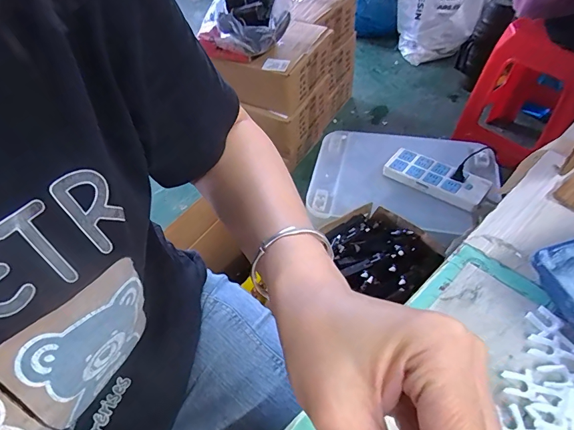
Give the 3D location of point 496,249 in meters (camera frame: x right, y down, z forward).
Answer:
(0.192, 0.032, 0.367)

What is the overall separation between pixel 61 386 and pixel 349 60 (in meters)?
1.523

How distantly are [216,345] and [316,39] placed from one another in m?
1.039

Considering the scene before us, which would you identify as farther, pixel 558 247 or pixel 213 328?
pixel 213 328

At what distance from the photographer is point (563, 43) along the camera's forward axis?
101.8 centimetres

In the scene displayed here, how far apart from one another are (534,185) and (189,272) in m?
0.389

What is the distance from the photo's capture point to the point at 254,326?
398 millimetres

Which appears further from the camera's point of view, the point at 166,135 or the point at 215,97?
the point at 215,97

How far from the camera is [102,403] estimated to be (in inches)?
10.61

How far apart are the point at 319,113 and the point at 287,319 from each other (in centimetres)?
124.3

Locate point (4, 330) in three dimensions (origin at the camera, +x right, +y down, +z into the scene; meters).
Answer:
(-0.129, 0.053, 0.164)

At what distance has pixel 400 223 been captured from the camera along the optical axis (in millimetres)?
755

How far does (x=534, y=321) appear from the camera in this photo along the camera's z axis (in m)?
0.314

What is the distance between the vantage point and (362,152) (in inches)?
41.09

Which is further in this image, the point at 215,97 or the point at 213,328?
the point at 213,328

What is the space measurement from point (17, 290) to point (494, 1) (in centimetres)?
196.5

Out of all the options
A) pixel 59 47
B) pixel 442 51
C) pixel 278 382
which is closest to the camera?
pixel 59 47

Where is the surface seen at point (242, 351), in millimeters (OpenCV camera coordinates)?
(-45, 136, 373)

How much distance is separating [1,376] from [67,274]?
0.054 metres

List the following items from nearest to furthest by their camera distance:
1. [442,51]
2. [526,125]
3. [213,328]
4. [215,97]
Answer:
[215,97] < [213,328] < [526,125] < [442,51]

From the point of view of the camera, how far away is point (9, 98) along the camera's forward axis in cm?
15.8

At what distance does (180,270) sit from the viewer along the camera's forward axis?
463 mm

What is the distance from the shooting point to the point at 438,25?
1830mm
